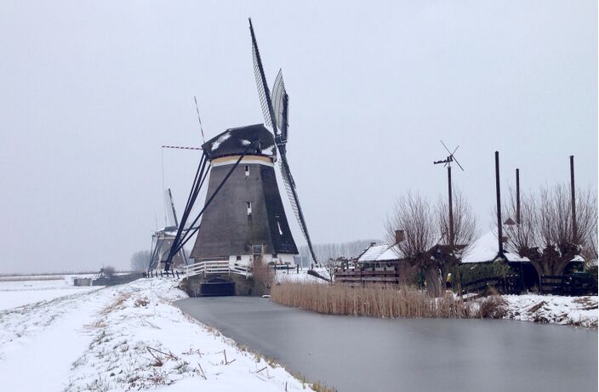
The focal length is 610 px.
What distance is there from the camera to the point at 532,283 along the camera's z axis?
71.1ft

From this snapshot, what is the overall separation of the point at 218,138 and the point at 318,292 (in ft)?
58.6

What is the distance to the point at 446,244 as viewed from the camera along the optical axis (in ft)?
74.5

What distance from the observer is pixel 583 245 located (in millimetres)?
21281

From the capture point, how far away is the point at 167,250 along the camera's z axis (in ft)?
179

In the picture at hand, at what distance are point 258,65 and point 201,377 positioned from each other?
103 feet

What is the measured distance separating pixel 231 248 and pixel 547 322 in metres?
21.2

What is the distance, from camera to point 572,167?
2348 centimetres

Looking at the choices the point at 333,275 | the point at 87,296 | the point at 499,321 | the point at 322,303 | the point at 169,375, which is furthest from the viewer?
the point at 333,275

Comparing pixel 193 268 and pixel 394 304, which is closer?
pixel 394 304

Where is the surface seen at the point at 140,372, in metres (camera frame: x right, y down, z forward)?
(-1.69, 1.88, 6.45)

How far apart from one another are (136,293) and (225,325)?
672cm

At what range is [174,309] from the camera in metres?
16.1

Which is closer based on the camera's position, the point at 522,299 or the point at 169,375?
the point at 169,375

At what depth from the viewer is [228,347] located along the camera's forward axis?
841 cm

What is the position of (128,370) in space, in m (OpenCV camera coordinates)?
(-1.91, 1.95, 6.78)

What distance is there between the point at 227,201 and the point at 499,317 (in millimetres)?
20487

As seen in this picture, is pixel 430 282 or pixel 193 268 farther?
pixel 193 268

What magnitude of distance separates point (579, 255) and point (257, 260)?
16876mm

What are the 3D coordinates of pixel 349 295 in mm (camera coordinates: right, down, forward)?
(1540, 3081, 18781)

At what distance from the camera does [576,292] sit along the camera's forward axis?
18172 millimetres

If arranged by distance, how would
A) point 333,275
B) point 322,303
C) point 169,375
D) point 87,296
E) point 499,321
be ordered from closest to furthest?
point 169,375
point 499,321
point 322,303
point 87,296
point 333,275

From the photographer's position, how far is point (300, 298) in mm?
22172
